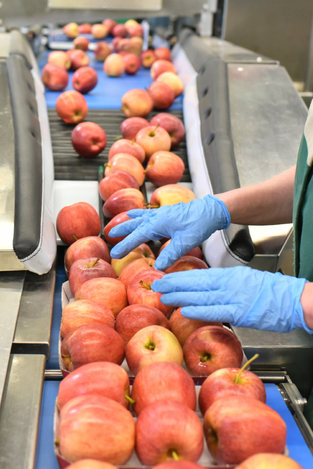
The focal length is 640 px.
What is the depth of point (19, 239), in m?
0.755
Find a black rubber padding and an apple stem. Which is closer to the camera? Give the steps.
Black rubber padding: at (217, 132), depth ≈ 95.7 cm
Apple stem: at (245, 367), depth ≈ 64.5 cm
Depths: 64.5 < 95.7
Closer: apple stem
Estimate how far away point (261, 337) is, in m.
0.699
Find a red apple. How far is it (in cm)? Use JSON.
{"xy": [242, 429], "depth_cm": 56.1}
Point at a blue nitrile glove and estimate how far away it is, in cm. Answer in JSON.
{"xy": [172, 226], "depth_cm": 76.9}
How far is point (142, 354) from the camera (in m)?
0.637
